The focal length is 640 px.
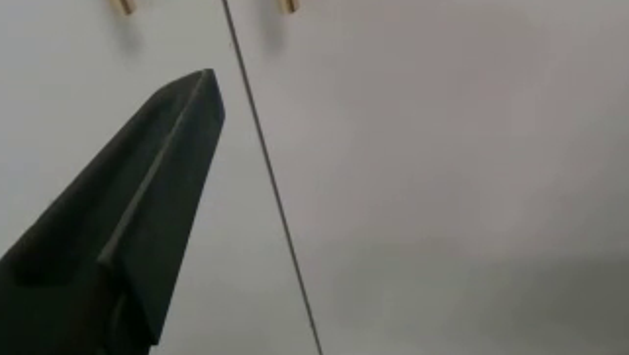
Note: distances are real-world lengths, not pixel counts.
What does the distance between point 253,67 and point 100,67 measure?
3.43 inches

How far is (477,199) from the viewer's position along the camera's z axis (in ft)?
1.466

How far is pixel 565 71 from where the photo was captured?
350 millimetres

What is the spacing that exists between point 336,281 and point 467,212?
0.465ft

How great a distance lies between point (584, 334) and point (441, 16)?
15.90 inches

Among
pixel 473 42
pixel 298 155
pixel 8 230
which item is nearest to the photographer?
pixel 473 42

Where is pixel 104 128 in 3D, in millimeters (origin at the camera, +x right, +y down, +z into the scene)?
(-129, -32, 424)

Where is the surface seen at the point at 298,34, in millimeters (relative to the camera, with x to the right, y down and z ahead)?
(-8, -78, 349)

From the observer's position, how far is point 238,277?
1.821ft

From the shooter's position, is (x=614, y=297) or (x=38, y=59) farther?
(x=614, y=297)

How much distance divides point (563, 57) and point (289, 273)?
0.294m

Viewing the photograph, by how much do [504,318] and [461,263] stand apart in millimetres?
106

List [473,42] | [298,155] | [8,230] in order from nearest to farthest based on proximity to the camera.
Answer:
[473,42]
[298,155]
[8,230]

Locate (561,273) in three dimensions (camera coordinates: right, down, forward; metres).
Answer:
(0.203, 0.080, 0.516)

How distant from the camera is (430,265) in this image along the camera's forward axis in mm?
521

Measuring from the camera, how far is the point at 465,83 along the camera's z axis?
365mm

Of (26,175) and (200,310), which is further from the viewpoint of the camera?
(200,310)

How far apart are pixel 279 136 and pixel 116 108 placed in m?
0.098

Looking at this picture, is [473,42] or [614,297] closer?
[473,42]

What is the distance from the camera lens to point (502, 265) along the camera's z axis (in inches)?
20.23

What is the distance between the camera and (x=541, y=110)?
375 mm

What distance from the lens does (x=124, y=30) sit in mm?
360

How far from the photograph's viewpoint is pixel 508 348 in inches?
24.79
